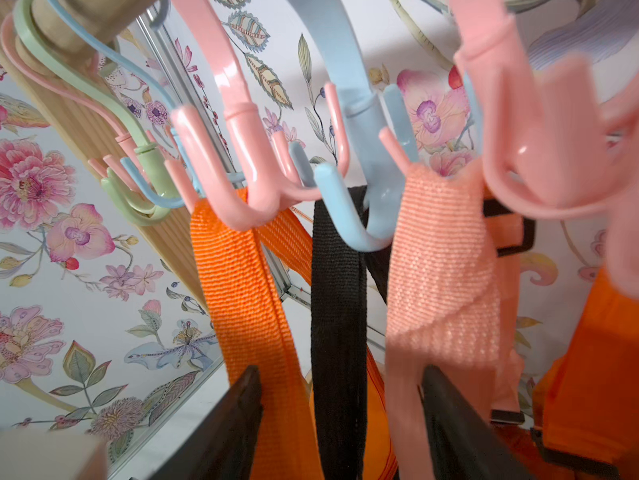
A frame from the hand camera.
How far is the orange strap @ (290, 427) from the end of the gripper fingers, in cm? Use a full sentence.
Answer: The separation between the fingertips and the orange strap @ (290, 427) measures 2.2 cm.
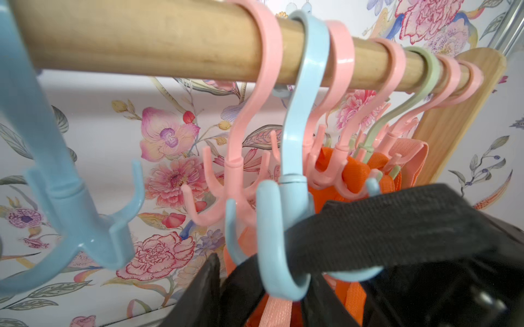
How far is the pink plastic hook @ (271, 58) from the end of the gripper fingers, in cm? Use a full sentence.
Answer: The separation between the fingertips and the pink plastic hook @ (271, 58) measures 9.1 cm.
